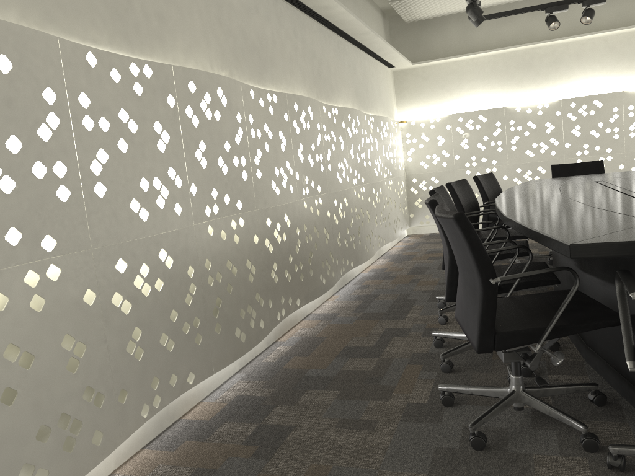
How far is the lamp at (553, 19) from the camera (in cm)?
460.8
